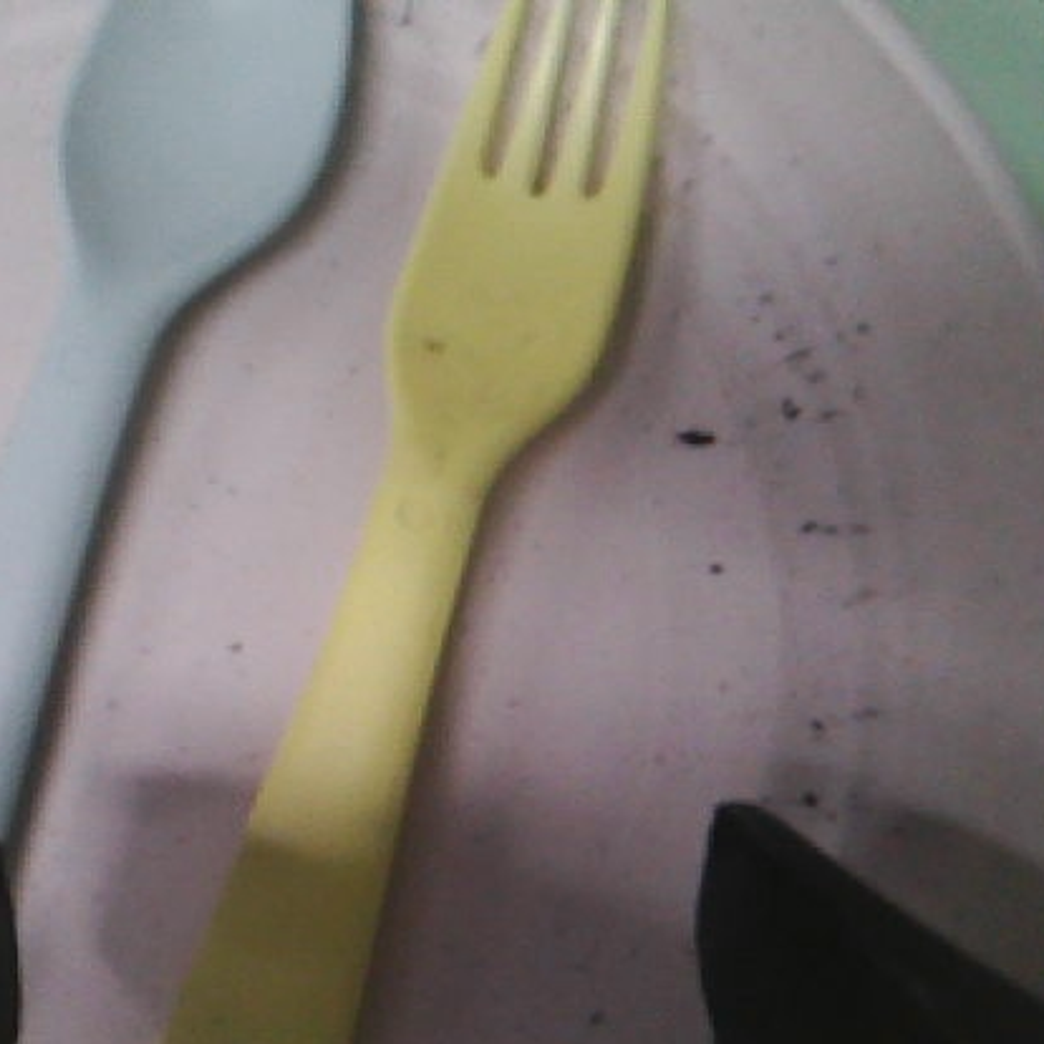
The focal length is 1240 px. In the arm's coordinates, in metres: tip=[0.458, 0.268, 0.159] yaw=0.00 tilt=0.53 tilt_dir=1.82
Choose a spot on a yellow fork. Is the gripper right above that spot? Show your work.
Yellow fork: pixel (500, 321)
Going straight down, the gripper lands at: (401, 895)
Error right in the image ≈ 0.014 m
Error up in the image ≈ 0.064 m
Image right, in the arm's axes = (cos(yaw), sin(yaw)) = (cos(0.00), sin(0.00)) = (1.000, 0.000)
Image up, in the arm's axes = (-sin(yaw), cos(yaw)) = (0.000, 1.000)
Move = error right × image right + error up × image up = 0.014 × (1.000, 0.000) + 0.064 × (0.000, 1.000) = (0.014, 0.064) m
Target = tip + move = (0.458, 0.268) + (0.014, 0.064) = (0.472, 0.332) m
Length of the move = √(0.014² + 0.064²) = 0.066 m
Lined up (within 0.02 m)? 0.066 ≥ 0.02, so no
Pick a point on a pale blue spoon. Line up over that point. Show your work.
Pale blue spoon: pixel (205, 107)
Going straight down, the gripper lands at: (401, 895)
Error right in the image ≈ -0.020 m
Error up in the image ≈ 0.093 m
Image right, in the arm's axes = (cos(yaw), sin(yaw)) = (cos(0.00), sin(0.00)) = (1.000, 0.000)
Image up, in the arm's axes = (-sin(yaw), cos(yaw)) = (0.000, 1.000)
Move = error right × image right + error up × image up = -0.020 × (1.000, 0.000) + 0.093 × (0.000, 1.000) = (-0.020, 0.093) m
Target = tip + move = (0.458, 0.268) + (-0.020, 0.093) = (0.438, 0.361) m
Length of the move = √((-0.020)² + 0.093²) = 0.095 m
Lined up before the move (within 0.02 m)? 0.095 ≥ 0.02, so no
